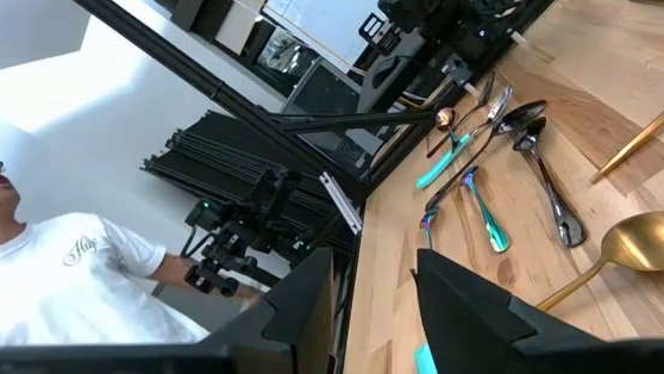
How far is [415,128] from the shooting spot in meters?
0.77

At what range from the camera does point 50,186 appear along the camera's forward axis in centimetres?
272.5

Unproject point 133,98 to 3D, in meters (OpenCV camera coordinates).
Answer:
(-1.657, -0.741, 3.275)

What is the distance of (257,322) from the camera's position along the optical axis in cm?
6.4

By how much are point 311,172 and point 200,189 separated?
8.175ft

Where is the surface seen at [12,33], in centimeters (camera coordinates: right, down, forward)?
(-209.8, -100.2, 259.3)

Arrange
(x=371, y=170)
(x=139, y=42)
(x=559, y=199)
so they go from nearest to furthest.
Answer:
1. (x=559, y=199)
2. (x=139, y=42)
3. (x=371, y=170)

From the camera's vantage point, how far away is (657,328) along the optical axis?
207 mm

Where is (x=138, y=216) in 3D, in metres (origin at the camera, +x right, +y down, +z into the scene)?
(-1.472, 0.223, 2.967)

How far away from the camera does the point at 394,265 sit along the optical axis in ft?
1.74

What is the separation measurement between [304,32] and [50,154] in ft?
6.97

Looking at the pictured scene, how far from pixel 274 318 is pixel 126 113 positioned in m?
3.60

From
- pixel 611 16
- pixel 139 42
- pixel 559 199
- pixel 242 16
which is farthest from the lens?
pixel 242 16

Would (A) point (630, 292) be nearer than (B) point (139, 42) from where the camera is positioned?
Yes

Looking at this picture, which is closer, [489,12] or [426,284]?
[426,284]

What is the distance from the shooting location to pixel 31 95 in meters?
2.84

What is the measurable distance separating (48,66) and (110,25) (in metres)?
2.92

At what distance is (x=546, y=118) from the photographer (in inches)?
16.81

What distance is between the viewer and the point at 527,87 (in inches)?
20.04

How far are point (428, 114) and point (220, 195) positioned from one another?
2.59 metres

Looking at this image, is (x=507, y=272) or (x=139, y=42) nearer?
(x=507, y=272)

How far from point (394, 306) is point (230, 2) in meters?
3.79

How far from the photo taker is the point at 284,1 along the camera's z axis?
3.23 meters
